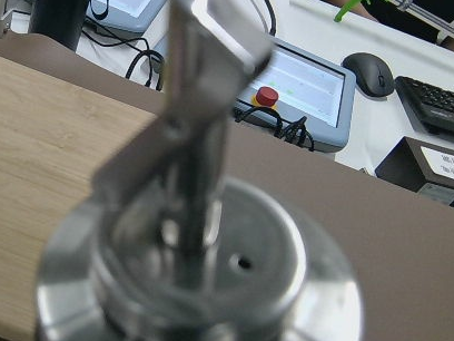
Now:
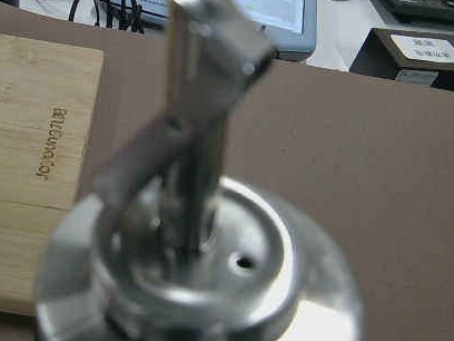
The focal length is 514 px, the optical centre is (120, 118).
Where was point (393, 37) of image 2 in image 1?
[423, 149]
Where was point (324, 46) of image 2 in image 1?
[354, 143]
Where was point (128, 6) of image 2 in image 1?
hidden
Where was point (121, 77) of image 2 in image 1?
hidden
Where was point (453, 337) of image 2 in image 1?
out of view
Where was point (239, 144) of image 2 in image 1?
hidden
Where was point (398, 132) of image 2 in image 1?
[420, 248]
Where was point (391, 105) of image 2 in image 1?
[416, 220]
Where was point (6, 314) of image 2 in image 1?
out of view
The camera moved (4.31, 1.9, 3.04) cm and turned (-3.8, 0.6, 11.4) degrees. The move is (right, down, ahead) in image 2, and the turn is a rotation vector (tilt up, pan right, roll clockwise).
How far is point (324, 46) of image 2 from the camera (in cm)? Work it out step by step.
In image 1: (354, 143)
Lens distortion: small
Without the rotation = (354, 143) rotated by (3.8, -0.6, -11.4) degrees = (345, 63)
Shift in x = 345 - 324 = 21 px
Pixels from centre = 345 - 120 = 225 px
Depth = (focal length * move right - pixels from centre * move ahead) / shift = (514 * 4.31 - 225 * 3.04) / 21 = (2215.34 - 684) / 21 = 1531.34 / 21 = 72.9 cm
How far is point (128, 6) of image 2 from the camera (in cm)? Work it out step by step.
In image 1: hidden, so can't triangulate
Depth: about 64.9 cm
